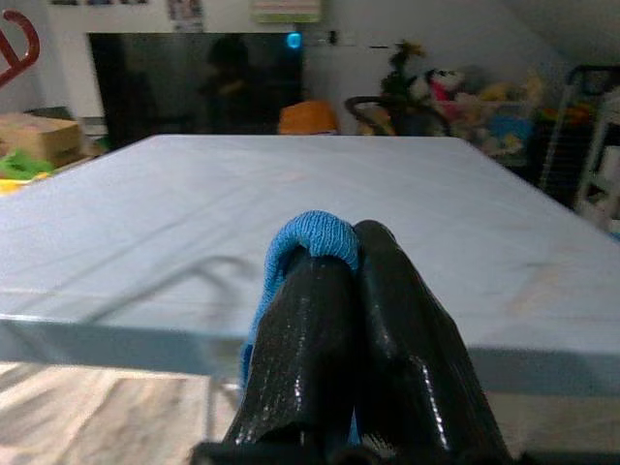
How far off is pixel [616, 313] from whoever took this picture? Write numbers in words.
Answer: twenty-eight centimetres
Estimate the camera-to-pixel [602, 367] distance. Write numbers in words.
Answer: twenty-four centimetres
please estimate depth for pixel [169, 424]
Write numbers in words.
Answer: one hundred three centimetres
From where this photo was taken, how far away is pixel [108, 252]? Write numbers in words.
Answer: thirty-six centimetres
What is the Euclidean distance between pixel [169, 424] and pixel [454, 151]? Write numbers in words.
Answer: ninety-eight centimetres
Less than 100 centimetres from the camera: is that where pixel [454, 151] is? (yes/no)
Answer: yes
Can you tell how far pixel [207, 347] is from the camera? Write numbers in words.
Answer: twenty-six centimetres
